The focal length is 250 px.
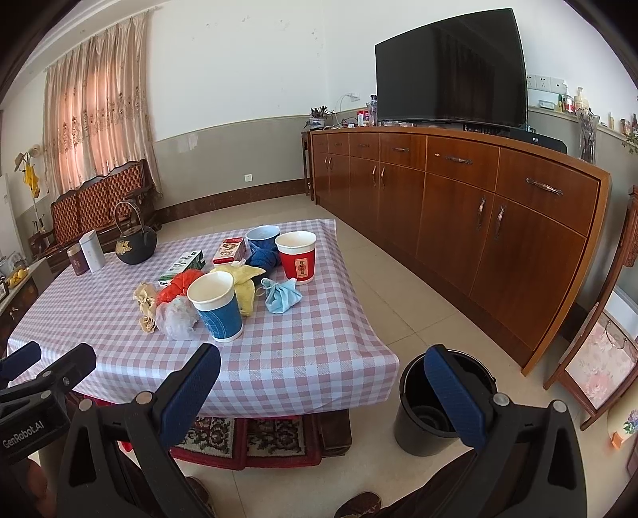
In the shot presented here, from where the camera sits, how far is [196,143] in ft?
7.228

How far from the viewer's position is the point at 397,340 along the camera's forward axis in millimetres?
908

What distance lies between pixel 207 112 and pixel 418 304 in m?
2.782

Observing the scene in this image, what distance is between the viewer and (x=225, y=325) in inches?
12.38

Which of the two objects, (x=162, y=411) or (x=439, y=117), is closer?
(x=162, y=411)

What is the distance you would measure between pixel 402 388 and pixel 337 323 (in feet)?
0.857

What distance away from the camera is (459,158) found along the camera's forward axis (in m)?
0.779

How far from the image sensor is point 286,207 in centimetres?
250.2

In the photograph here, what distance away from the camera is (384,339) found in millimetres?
919

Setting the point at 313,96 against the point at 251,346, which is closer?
the point at 251,346

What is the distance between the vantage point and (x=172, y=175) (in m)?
2.278

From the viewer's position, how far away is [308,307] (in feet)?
1.288

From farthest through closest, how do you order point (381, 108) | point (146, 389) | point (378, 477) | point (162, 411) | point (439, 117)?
point (381, 108)
point (439, 117)
point (378, 477)
point (146, 389)
point (162, 411)

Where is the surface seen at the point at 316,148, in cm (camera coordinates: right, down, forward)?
(-4.4, -119.4, 209.4)

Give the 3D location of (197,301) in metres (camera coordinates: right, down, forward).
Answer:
(-0.157, 0.034, 0.281)

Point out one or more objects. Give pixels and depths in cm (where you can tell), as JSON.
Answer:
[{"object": "black bin", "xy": [417, 424], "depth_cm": 40.0}, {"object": "TV", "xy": [451, 68]}, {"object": "long wooden sideboard", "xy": [479, 215], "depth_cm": 77.4}]

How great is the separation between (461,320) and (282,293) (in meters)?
0.913

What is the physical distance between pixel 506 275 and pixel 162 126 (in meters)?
3.226
